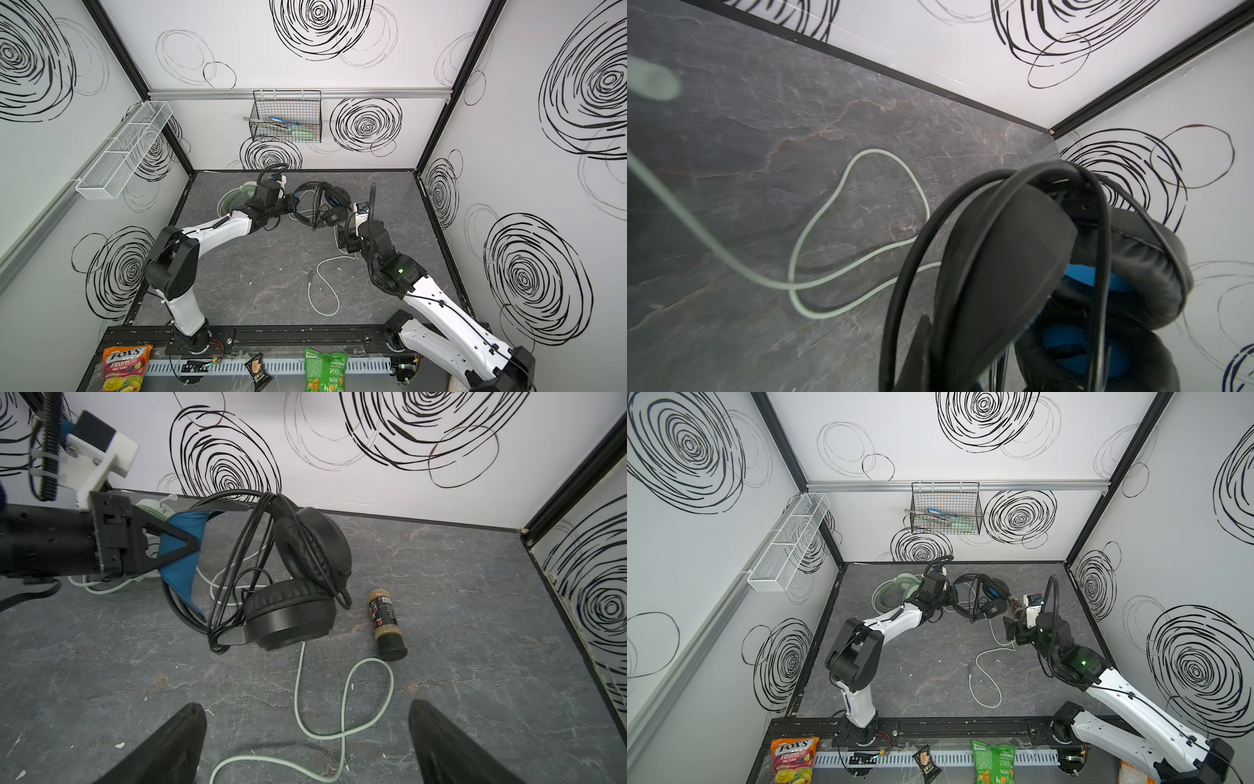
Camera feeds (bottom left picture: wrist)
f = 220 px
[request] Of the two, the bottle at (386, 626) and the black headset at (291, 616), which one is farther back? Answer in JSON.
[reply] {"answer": "bottle"}
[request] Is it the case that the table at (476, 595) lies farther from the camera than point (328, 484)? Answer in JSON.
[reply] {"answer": false}
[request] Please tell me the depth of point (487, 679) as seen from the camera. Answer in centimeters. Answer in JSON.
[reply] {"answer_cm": 31.9}
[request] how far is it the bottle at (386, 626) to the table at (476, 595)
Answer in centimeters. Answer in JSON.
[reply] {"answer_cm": 20.6}
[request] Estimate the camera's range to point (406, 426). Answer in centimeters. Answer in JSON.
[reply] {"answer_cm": 43.2}
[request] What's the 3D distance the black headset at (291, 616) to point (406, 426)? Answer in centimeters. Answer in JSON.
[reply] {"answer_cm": 45.1}
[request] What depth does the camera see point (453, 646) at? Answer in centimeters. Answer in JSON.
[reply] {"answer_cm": 34.9}
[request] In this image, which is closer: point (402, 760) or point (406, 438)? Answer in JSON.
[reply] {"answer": "point (402, 760)"}
